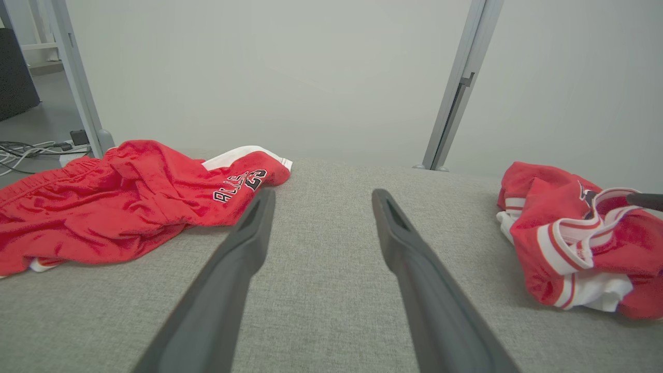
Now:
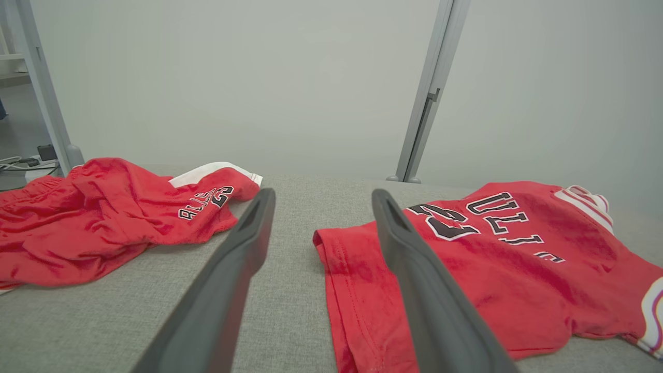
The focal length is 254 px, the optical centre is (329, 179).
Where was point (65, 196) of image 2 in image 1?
[102, 177]
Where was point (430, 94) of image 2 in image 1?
[463, 79]
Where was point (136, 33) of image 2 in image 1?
[164, 18]
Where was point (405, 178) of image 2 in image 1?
[432, 166]
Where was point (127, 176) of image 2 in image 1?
[161, 158]
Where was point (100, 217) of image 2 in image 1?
[137, 198]
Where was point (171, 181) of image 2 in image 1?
[203, 164]
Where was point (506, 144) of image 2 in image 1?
[542, 133]
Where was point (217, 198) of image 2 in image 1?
[251, 181]
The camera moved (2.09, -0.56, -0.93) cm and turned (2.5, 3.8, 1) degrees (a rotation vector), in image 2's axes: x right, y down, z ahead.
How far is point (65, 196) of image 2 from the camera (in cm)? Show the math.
Same point in image 1: (102, 177)
Lens distortion: too large to triangulate
Depth ≈ 27.0 cm
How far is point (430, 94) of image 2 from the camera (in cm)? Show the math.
Same point in image 1: (463, 79)
Lens distortion: small
Corrected for the turn = (463, 79) rotated by (-2.5, -3.8, -1) degrees = (439, 92)
Disparity in x = 439 − 430 = 9 px, too small to triangulate
Depth ≈ 66.5 cm
